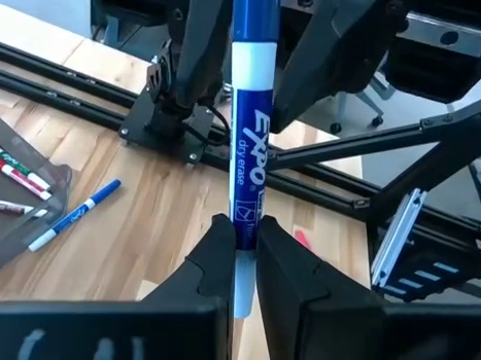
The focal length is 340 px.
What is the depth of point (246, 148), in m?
0.093
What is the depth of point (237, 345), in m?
0.386
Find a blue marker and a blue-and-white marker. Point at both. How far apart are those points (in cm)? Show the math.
Blue marker: at (75, 215), depth ≈ 40.9 cm
Blue-and-white marker: at (255, 6), depth ≈ 7.7 cm
Difference in the image plane ≈ 20.3 cm
Depth difference = 40.9 - 7.7 = 33.2 cm
Total distance = sqrt(difference in the image plane^2 + depth difference^2) = sqrt(20.3^2 + 33.2^2) = 38.9 cm
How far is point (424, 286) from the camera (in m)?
0.637
